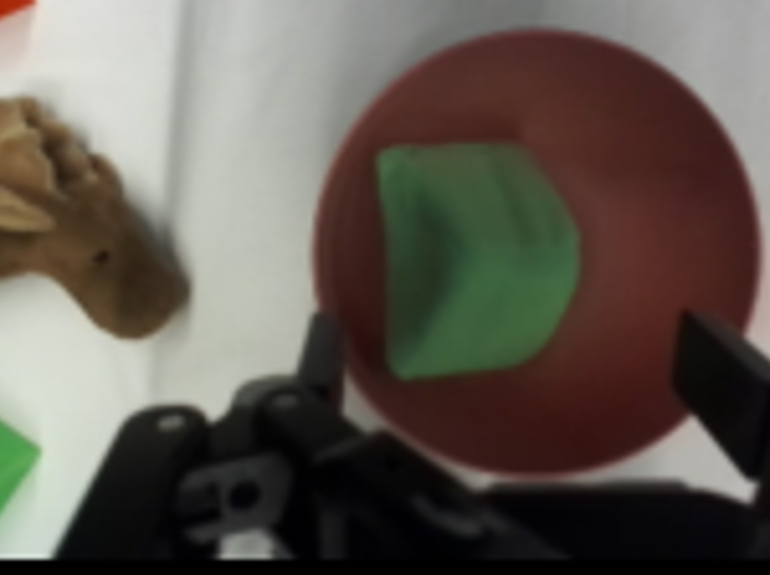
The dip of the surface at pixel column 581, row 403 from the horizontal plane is 55 degrees.
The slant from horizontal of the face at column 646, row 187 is 56 degrees.
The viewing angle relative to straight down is 6 degrees.
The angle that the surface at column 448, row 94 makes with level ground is 65 degrees.
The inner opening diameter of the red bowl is 16.9 cm.
